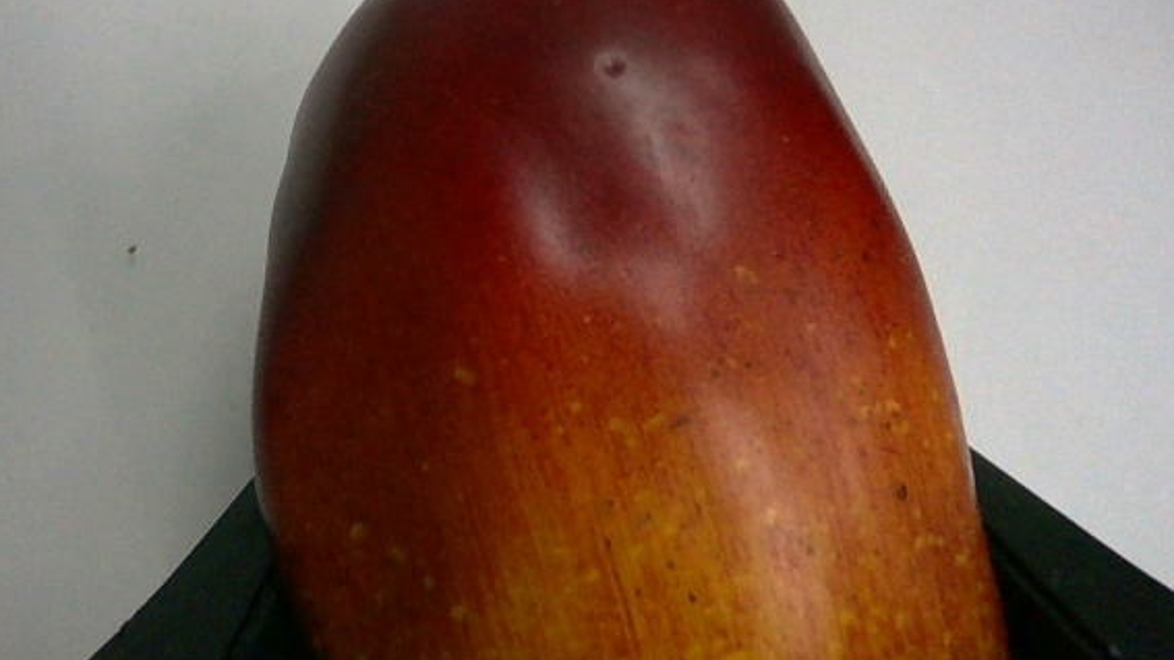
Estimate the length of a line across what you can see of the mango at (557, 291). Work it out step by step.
Real size ~ 5.6 cm
Edges: (268, 291), (924, 291)
Size in the image = 924 - 268 = 656 px
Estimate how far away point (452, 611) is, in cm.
5.9
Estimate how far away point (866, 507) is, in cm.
6.2
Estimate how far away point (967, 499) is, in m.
0.07
